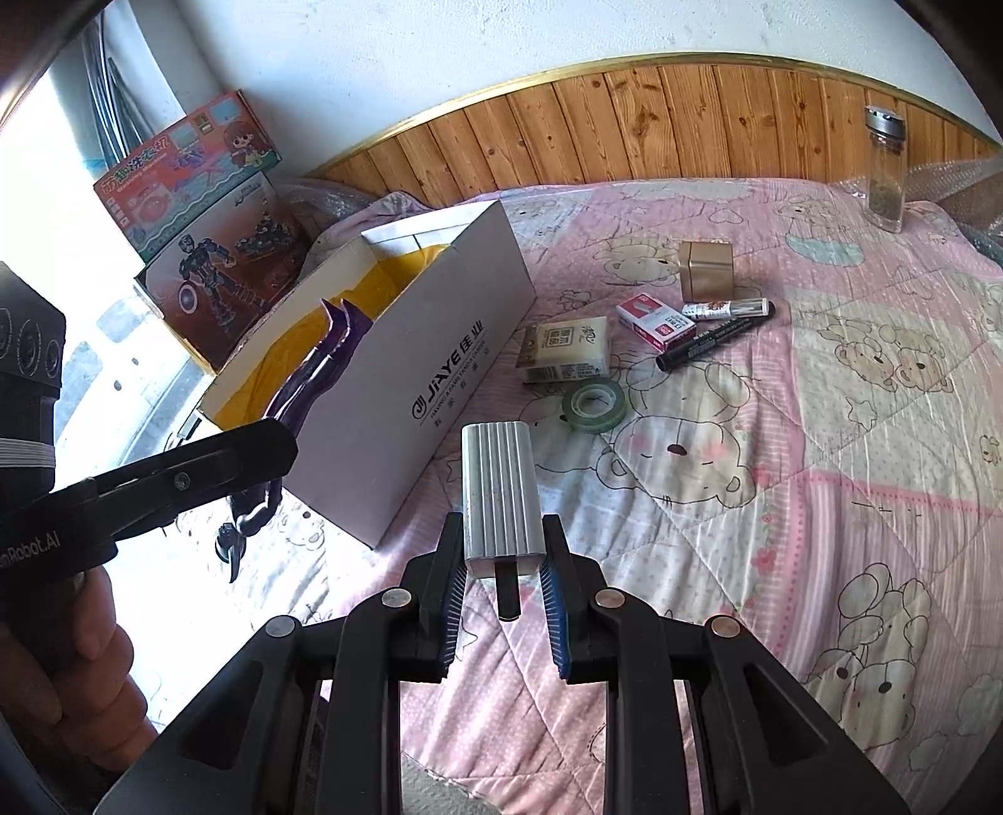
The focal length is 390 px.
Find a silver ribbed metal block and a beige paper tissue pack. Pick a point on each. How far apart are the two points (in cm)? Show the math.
Silver ribbed metal block: at (498, 494), depth ≈ 10.6 cm
Beige paper tissue pack: at (567, 348), depth ≈ 30.4 cm
Gap across the image ≈ 9.7 cm
Depth gap = 30.4 − 10.6 = 19.8 cm
Distance = √(gap across the image² + depth gap²) = √(9.7² + 19.8²) = 22.0 cm
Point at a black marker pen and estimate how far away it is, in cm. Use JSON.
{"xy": [715, 341], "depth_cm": 27.6}
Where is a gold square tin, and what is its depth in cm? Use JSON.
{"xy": [704, 269], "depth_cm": 28.8}
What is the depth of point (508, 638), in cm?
20.4
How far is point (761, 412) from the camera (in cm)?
22.9
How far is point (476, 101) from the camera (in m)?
0.531
